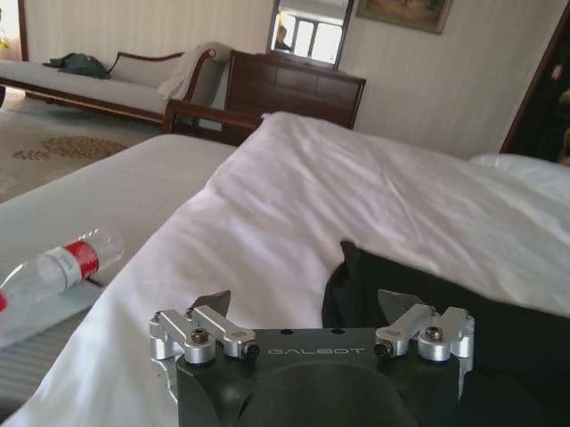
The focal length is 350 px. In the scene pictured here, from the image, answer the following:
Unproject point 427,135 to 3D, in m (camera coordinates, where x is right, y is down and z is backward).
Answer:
(1.428, -0.835, -3.539)

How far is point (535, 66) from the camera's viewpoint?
10.666ft

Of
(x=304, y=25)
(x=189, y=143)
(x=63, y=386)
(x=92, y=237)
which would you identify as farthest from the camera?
(x=304, y=25)

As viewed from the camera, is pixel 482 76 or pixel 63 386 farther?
pixel 482 76

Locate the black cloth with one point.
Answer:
(445, 302)

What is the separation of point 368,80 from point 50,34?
3.13 m

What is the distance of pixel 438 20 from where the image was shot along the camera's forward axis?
315.8cm

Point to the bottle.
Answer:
(63, 266)

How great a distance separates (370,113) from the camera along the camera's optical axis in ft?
11.47

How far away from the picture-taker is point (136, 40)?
3.38 metres

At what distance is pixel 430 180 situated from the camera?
100.0cm

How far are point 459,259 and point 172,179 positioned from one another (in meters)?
0.83

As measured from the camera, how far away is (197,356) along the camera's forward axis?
12.3 cm

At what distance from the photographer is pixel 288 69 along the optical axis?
2968mm

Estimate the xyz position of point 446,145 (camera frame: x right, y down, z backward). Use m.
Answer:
(1.630, -0.742, -3.563)

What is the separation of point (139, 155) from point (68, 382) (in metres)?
1.13

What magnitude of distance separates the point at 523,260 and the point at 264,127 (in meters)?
0.96

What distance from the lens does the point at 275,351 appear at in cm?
13.2
